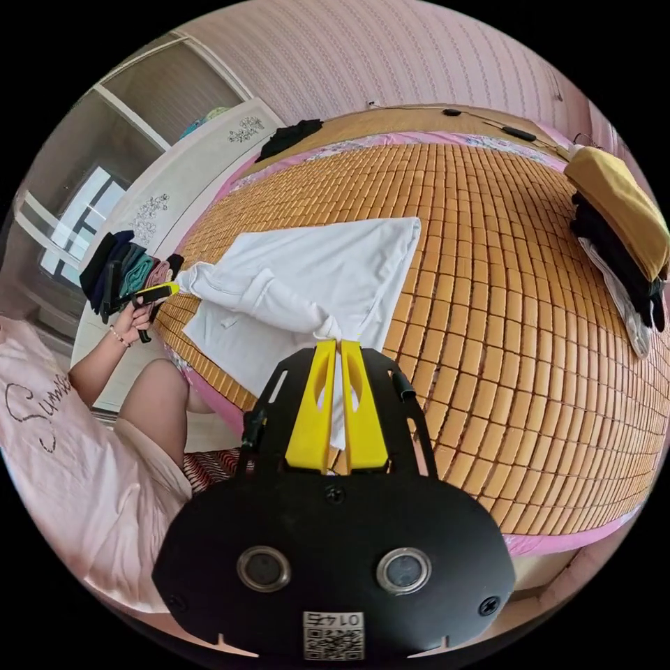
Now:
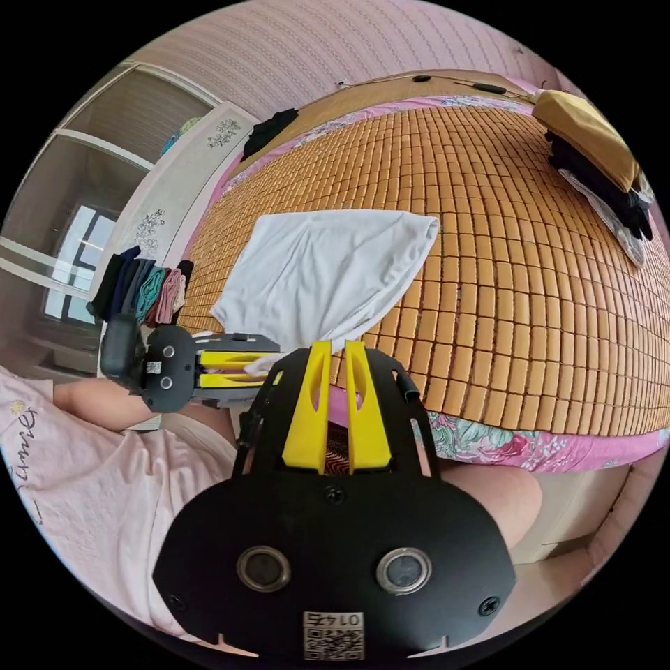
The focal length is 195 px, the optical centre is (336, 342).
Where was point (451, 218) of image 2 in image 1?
[447, 282]
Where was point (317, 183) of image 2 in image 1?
[317, 207]
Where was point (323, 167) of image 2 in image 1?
[327, 189]
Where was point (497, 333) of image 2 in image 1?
[466, 429]
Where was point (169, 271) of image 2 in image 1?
[157, 263]
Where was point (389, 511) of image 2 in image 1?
on the gripper
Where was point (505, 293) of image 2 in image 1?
[487, 385]
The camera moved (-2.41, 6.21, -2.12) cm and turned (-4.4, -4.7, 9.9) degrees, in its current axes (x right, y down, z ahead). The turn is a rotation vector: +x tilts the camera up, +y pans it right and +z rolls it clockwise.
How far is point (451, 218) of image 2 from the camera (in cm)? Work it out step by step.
In image 1: (447, 282)
Lens distortion: too large to triangulate
Depth by eye: about 22.5 cm
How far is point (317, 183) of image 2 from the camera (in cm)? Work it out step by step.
In image 1: (317, 207)
Lens distortion: too large to triangulate
Depth by eye: about 40.5 cm
